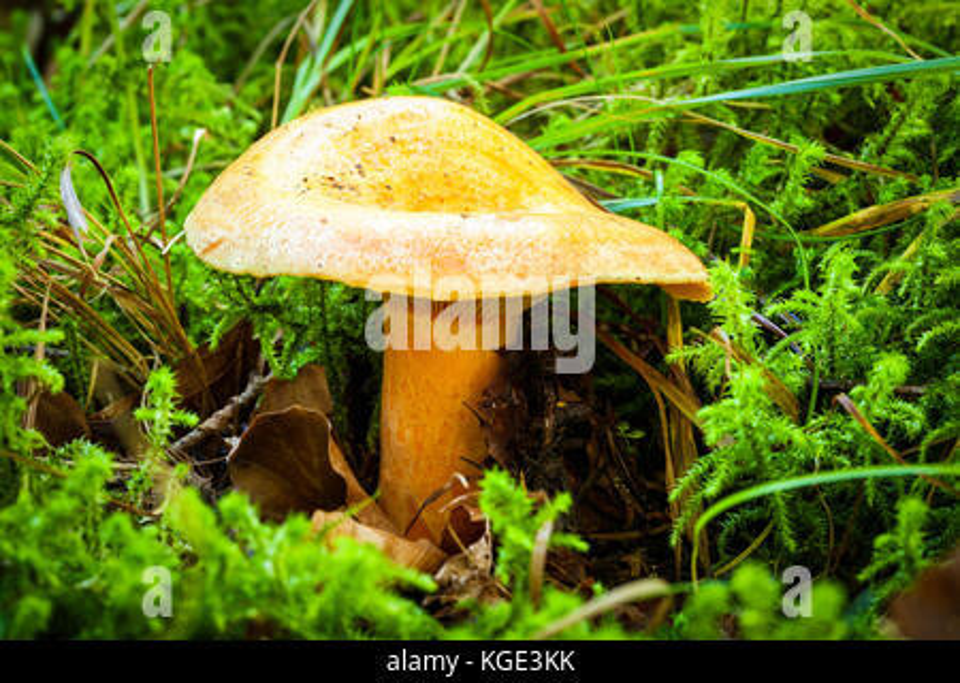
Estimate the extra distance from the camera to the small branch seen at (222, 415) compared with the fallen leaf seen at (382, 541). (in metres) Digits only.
0.032
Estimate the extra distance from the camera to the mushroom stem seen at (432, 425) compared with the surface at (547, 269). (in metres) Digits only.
0.036
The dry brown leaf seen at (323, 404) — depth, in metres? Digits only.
0.180
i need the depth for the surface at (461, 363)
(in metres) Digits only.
0.173
